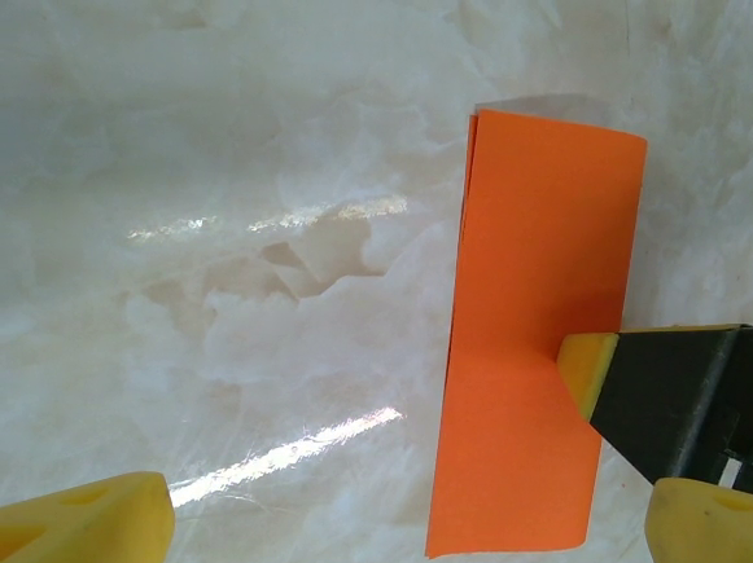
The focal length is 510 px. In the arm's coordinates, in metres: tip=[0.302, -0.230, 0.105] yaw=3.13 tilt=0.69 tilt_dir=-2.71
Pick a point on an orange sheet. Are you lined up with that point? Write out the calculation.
Orange sheet: at (551, 199)
Where the gripper would land if lowered straight down: (243, 379)
Gap right in the image ≈ 0.140 m
Gap up in the image ≈ 0.061 m
Image right, in the arm's axes = (cos(yaw), sin(yaw)) = (cos(3.13), sin(3.13)) = (-1.000, 0.012)
Image up, in the arm's axes = (-sin(yaw), cos(yaw)) = (-0.012, -1.000)
Move = gap right * image right + gap up * image up = 0.140 * (-1.000, 0.012) + 0.061 * (-0.012, -1.000) = (-0.141, -0.059) m
Goal = tip + move = (0.302, -0.230) + (-0.141, -0.059) = (0.161, -0.289) m
Distance to move = sqrt((-0.141)^2 + (-0.059)^2) = 0.153 m
Lined up (within 0.02 m)? 0.153 >= 0.02, so no
